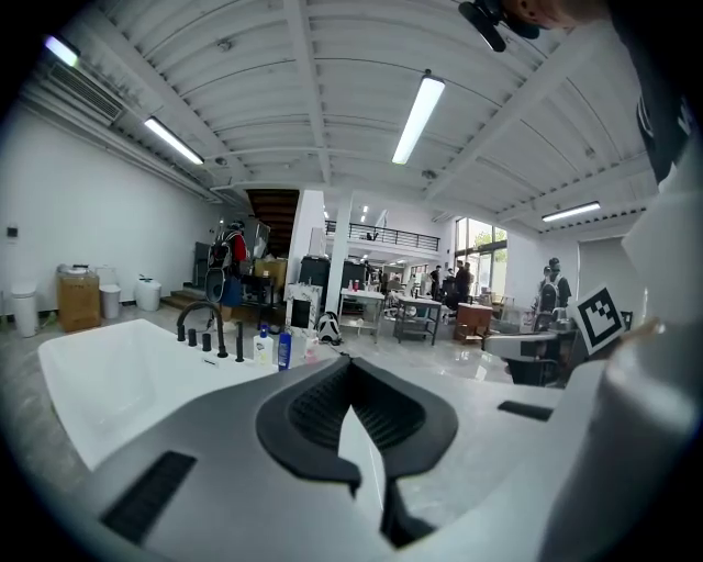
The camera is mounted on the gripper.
| lens-to-bottles seen at (283, 349) distance | 2 ft |
| depth reading for the spot at pixel (309, 127) | 5 ft |
| measured depth of the spot at pixel (461, 367) | 6 ft |
| viewer distance to the spot at pixel (494, 362) | 6 ft |
| front-most of the spot at pixel (480, 203), the spot at pixel (241, 157) | The spot at pixel (241, 157) |
